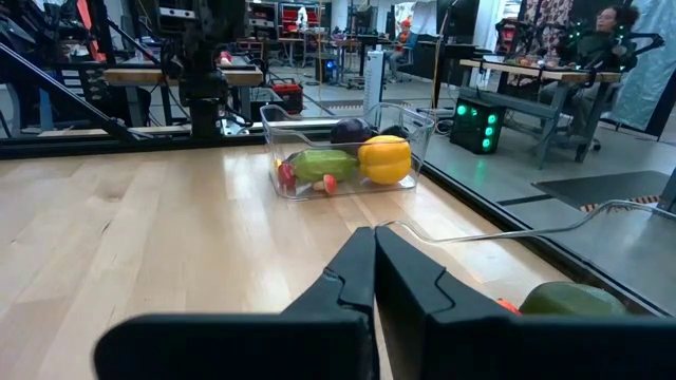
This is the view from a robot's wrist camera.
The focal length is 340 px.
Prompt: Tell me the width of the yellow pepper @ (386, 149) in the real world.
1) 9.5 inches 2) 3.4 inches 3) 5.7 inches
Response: 2) 3.4 inches

